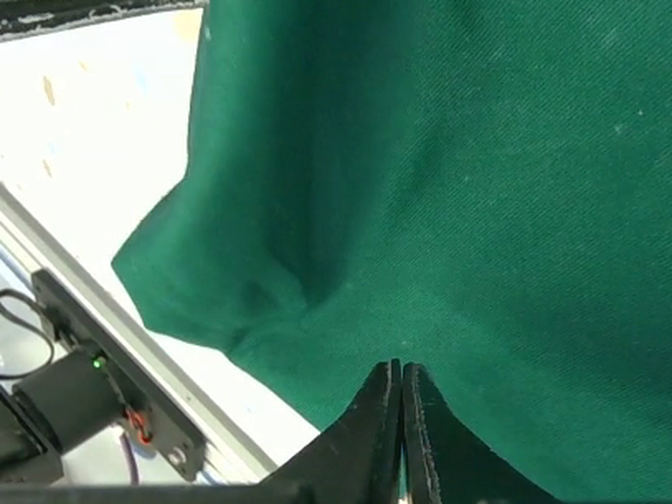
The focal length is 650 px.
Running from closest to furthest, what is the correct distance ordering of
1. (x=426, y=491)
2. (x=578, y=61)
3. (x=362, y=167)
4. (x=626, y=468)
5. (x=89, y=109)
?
(x=426, y=491) → (x=578, y=61) → (x=626, y=468) → (x=362, y=167) → (x=89, y=109)

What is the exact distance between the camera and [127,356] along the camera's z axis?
0.48m

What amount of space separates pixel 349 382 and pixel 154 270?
0.07 meters

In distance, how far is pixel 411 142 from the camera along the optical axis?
0.16 meters

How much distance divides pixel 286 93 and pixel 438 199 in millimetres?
45

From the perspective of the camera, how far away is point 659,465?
0.466ft

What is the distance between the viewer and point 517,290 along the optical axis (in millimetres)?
155

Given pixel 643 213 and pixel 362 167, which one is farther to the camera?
pixel 362 167

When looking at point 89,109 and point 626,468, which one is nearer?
point 626,468

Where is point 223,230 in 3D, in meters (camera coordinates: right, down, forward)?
(-0.028, -0.005, 0.172)

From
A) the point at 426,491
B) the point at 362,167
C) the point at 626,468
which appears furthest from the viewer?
the point at 362,167

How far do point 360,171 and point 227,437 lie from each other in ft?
1.00

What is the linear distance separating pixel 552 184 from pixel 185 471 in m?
0.43

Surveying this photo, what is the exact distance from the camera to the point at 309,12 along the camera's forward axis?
5.92 inches

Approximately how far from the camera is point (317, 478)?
0.261 feet

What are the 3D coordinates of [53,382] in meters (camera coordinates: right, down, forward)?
(-0.198, 0.093, 0.474)

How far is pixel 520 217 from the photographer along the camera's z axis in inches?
5.83

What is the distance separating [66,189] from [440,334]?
0.34m

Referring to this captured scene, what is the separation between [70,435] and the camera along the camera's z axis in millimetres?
471

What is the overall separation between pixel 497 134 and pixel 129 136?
248 millimetres

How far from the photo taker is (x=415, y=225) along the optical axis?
0.17m

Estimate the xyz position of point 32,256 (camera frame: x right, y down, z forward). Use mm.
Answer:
(-240, 5, 543)

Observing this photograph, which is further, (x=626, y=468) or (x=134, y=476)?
(x=134, y=476)
